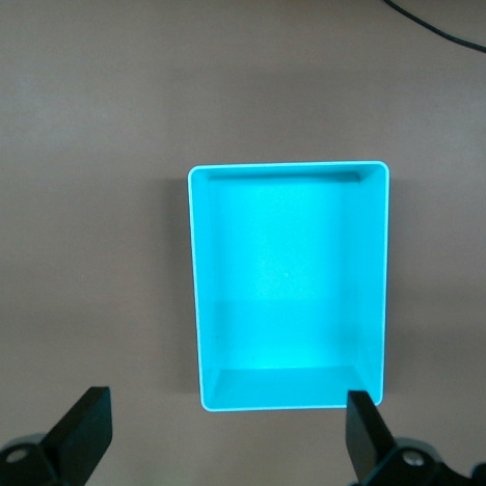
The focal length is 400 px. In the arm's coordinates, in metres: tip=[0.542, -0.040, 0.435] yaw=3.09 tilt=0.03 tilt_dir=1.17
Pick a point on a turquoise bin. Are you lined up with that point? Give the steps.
Turquoise bin: pixel (288, 281)
Spot straight below the gripper: (252, 247)
Offset right in the image ≈ 0.054 m
Offset up in the image ≈ -0.052 m
Image right, in the arm's axes = (cos(yaw), sin(yaw)) = (cos(3.09), sin(3.09)) = (-0.999, 0.052)
Image up, in the arm's axes = (-sin(yaw), cos(yaw)) = (-0.052, -0.999)
Move = offset right · image right + offset up · image up = 0.054 · (-0.999, 0.052) + (-0.052) · (-0.052, -0.999) = (-0.051, 0.055) m
Goal = tip + move = (0.542, -0.040) + (-0.051, 0.055) = (0.491, 0.015) m
Distance to move = √((-0.051)² + 0.055²) = 0.075 m
Lined up (within 0.02 m)? 0.075 ≥ 0.02, so no
